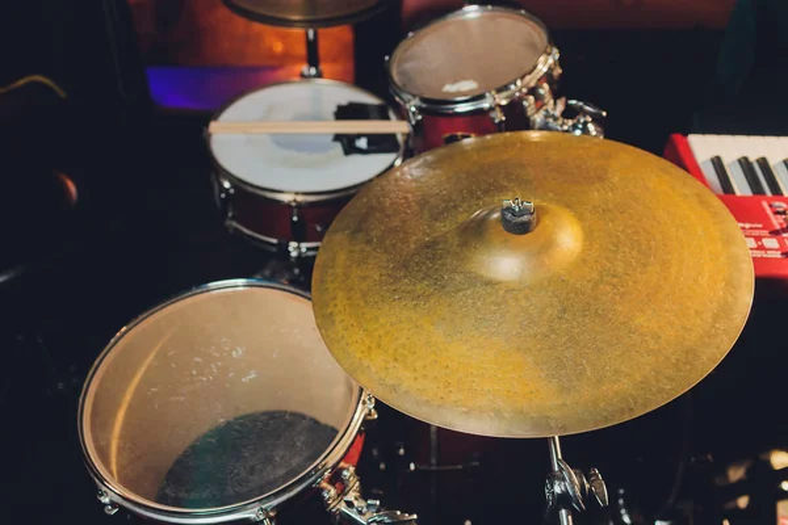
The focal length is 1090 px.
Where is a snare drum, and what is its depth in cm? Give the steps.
Pixel: (296, 166)
Opposite edges: (225, 221), (377, 97)
Size in pixels = sqrt((377 - 225)^2 + (221 - 97)^2) = 196 px
Real size ≈ 33.0 cm
Depth = focal length * real size / size in pixels = 1090 * 33.0 / 196 = 183.5 cm
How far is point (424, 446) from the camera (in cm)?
179.8
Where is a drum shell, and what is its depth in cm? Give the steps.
Pixel: (230, 511)
Opposite edges: (80, 424), (356, 458)
Size in pixels = sqrt((356 - 80)^2 + (458 - 424)^2) = 278 px
Real size ≈ 35.8 cm
Depth = focal length * real size / size in pixels = 1090 * 35.8 / 278 = 140.4 cm
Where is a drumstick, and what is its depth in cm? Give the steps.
Pixel: (313, 126)
Opposite edges: (208, 129), (407, 126)
Size in pixels = sqrt((407 - 208)^2 + (129 - 126)^2) = 199 px
Real size ≈ 34.0 cm
Depth = focal length * real size / size in pixels = 1090 * 34.0 / 199 = 186.2 cm
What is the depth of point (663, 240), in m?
1.379
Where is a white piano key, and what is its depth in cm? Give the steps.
Pixel: (705, 160)
Opposite edges: (695, 135), (719, 194)
Size in pixels = sqrt((719 - 695)^2 + (194 - 135)^2) = 64 px
Real size ≈ 9.9 cm
Depth = focal length * real size / size in pixels = 1090 * 9.9 / 64 = 168.6 cm
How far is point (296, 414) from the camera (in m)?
1.556
